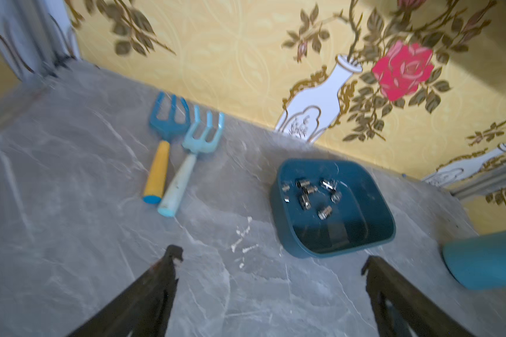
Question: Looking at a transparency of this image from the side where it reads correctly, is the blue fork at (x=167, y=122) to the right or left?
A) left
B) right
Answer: A

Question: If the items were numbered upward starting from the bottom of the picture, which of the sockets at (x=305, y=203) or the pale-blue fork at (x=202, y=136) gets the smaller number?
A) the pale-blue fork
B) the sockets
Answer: B

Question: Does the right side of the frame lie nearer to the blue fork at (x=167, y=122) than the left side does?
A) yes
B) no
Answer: B

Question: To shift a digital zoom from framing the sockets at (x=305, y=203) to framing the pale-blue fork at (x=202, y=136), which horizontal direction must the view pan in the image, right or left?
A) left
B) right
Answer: A

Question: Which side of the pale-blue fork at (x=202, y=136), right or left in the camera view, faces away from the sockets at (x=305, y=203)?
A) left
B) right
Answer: A

